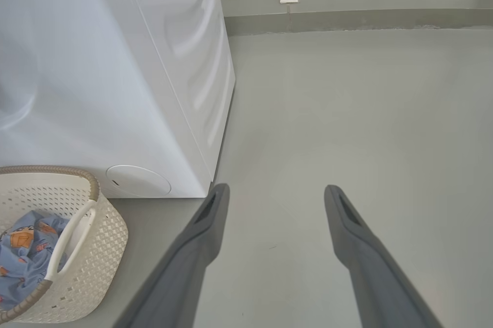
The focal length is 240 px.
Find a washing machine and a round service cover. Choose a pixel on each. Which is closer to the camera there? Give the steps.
Washing machine: pixel (79, 98), depth ~ 25.4 cm
Round service cover: pixel (138, 181), depth ~ 37.1 cm
Comparison: 25.4 < 37.1
Answer: washing machine
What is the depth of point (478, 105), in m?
0.514
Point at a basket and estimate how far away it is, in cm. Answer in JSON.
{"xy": [103, 230], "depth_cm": 32.4}
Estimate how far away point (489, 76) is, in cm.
57.5
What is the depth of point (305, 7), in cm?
77.0
